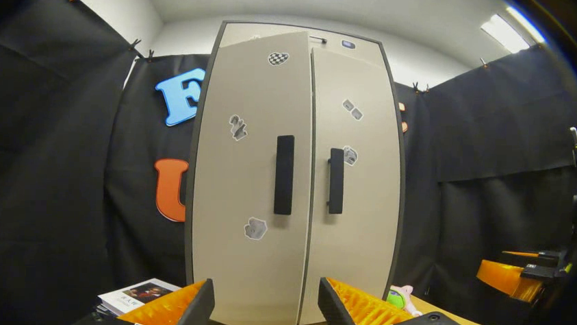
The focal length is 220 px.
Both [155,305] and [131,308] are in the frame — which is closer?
[155,305]

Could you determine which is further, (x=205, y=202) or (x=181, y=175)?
(x=181, y=175)

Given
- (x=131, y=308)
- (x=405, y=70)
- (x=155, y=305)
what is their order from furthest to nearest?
(x=405, y=70) → (x=131, y=308) → (x=155, y=305)

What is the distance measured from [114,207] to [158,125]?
18.13 inches

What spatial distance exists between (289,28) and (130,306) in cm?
102.6

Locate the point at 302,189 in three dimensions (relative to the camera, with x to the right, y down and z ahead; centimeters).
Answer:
(2.2, 4.9, 34.5)

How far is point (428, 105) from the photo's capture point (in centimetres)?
116.6

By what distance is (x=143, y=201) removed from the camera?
75.8 cm

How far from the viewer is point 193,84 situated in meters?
0.957

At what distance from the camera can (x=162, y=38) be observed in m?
1.128

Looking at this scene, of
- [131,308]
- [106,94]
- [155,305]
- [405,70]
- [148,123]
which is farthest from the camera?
[405,70]

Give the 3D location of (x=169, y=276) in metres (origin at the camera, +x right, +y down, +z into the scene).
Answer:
(-0.520, 0.554, 0.727)

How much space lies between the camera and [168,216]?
31.00 inches

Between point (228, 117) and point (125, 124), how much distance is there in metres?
0.719

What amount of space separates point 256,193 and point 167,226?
0.659 meters

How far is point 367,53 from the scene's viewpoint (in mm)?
567

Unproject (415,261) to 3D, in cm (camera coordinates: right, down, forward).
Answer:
(71.5, 58.5, 93.5)

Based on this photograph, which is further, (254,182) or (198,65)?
(198,65)

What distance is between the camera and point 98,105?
615 mm

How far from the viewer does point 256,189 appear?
361mm

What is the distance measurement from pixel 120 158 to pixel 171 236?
0.446 metres

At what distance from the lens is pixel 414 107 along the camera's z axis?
1125 millimetres

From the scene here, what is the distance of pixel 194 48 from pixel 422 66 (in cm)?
170.3
